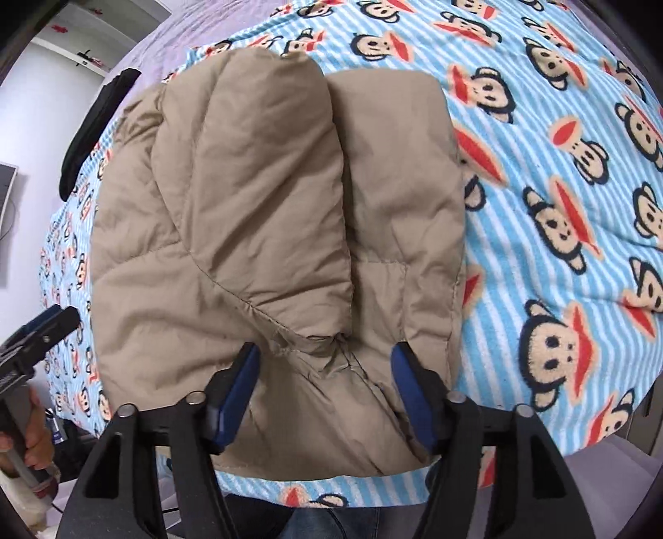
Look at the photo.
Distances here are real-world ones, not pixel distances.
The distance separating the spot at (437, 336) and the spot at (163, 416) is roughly 11.4 cm.
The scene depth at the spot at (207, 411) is 6.6 cm.
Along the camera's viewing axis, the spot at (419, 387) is 7.9 cm out.
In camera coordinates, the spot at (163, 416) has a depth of 6.3 cm.
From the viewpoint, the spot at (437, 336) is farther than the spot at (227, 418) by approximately 3.9 cm.
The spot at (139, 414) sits 6.2 cm from the camera.
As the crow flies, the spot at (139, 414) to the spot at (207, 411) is 2.8 cm.
